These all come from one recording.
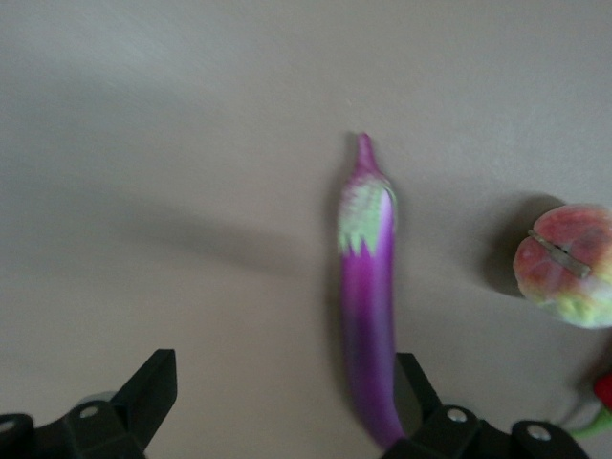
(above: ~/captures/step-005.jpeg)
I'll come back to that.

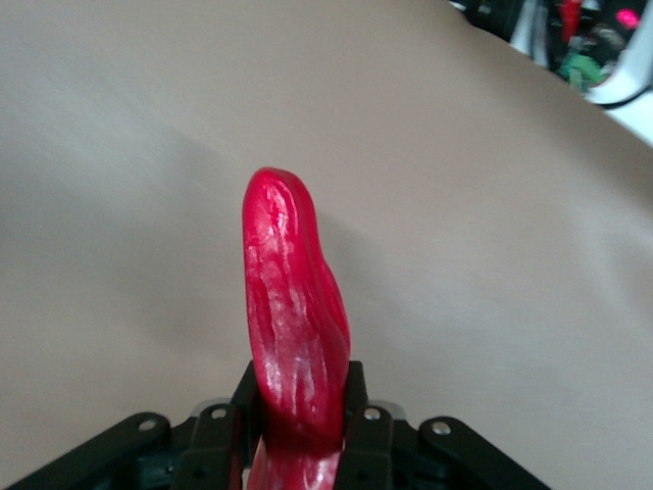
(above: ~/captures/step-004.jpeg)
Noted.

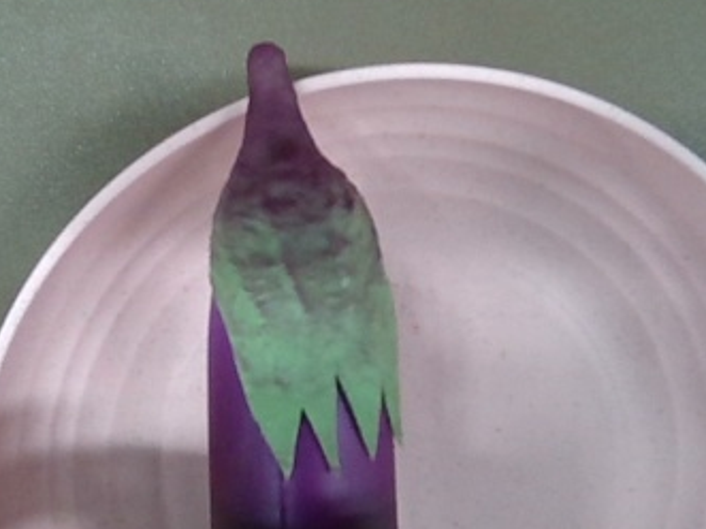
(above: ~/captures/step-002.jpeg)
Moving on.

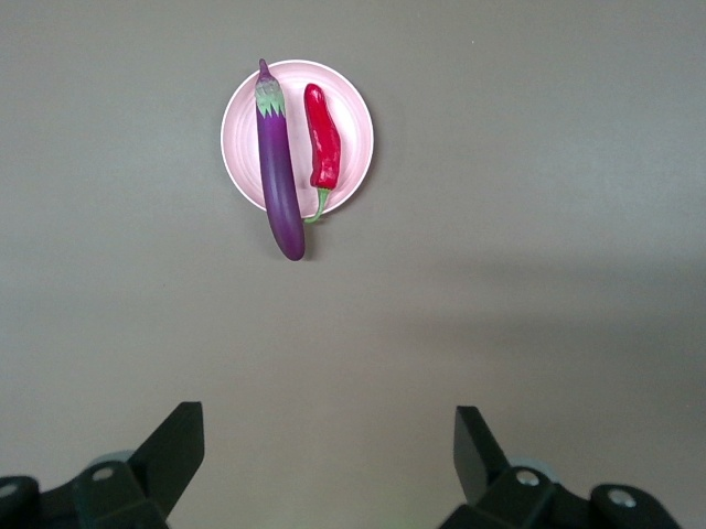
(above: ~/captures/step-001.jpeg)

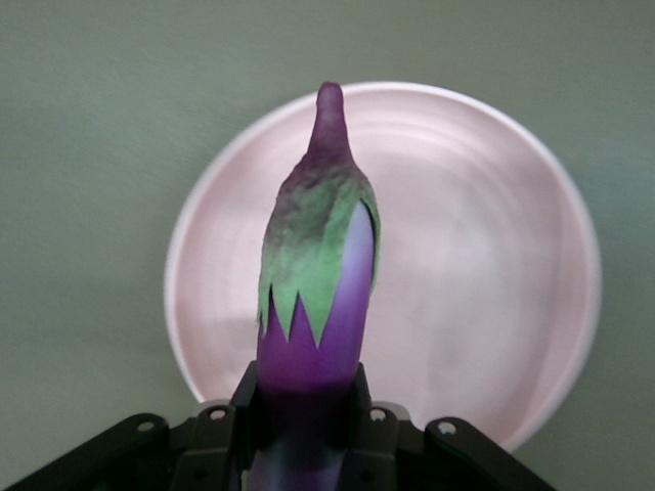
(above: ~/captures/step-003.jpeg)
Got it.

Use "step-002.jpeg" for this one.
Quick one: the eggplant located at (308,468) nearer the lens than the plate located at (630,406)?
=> yes
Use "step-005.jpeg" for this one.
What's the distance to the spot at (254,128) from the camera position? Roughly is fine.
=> 10 inches or so.
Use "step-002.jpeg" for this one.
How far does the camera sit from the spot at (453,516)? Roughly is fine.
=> About 8 inches from the camera.
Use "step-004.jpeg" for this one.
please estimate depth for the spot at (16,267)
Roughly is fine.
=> Its depth is about 9 inches.
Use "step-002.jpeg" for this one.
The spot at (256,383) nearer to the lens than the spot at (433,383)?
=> yes
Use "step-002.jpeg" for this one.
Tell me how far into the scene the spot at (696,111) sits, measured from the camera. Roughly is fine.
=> The camera is 8 inches from the spot at (696,111).
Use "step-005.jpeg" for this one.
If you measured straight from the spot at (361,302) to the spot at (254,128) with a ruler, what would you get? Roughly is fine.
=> Roughly 5 inches in a straight line.
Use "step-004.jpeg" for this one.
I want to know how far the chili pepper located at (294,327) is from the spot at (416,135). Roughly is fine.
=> Looks like 7 inches.
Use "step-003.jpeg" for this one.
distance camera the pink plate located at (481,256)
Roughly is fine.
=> Around 8 inches.
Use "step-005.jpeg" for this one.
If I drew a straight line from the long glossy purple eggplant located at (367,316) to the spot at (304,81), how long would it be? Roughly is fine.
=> Around 6 inches.
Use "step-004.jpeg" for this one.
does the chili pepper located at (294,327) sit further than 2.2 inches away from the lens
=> yes
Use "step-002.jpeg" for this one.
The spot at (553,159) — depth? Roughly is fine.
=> Around 7 inches.
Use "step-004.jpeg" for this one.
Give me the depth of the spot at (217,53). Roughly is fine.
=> About 10 inches.
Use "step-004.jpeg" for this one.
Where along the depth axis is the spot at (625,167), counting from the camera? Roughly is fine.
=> It's about 12 inches away.
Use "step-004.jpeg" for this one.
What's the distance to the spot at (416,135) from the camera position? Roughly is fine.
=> Estimated at 11 inches.
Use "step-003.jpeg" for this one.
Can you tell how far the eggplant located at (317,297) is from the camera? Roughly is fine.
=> The depth is 4 inches.
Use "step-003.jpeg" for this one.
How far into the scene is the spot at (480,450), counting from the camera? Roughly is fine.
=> Maybe 4 inches.
